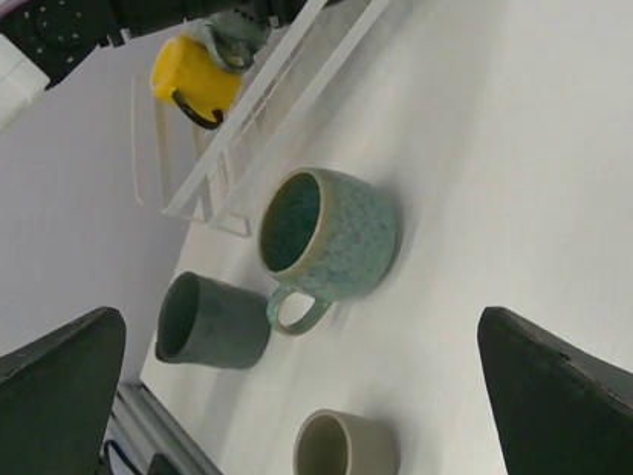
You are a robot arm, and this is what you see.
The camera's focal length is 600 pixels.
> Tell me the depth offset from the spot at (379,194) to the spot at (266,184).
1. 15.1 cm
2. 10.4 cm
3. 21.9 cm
3. 21.9 cm
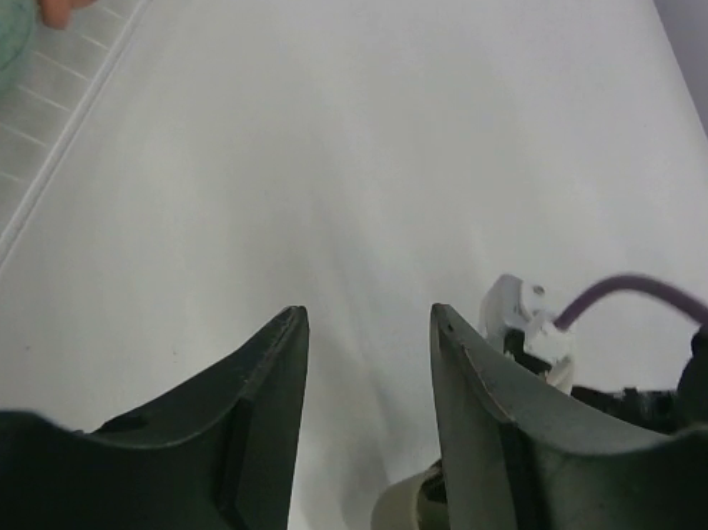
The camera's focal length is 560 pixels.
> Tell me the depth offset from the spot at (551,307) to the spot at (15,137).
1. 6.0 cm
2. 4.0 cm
1. 6.0 cm
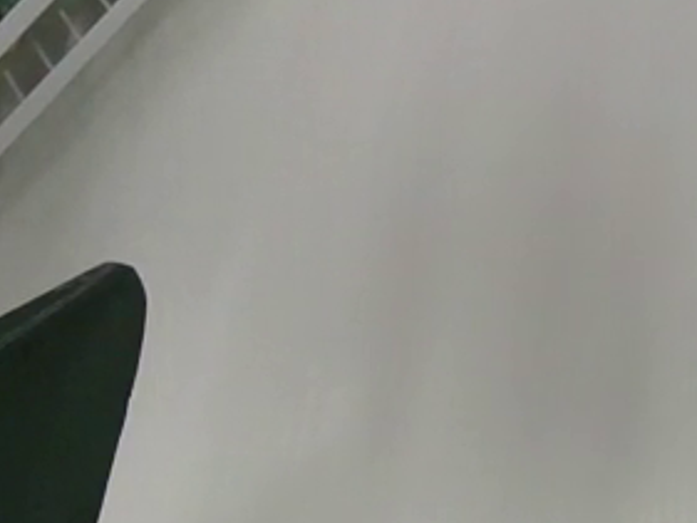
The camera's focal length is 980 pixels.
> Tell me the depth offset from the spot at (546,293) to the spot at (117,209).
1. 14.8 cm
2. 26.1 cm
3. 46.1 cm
1. 14.8 cm
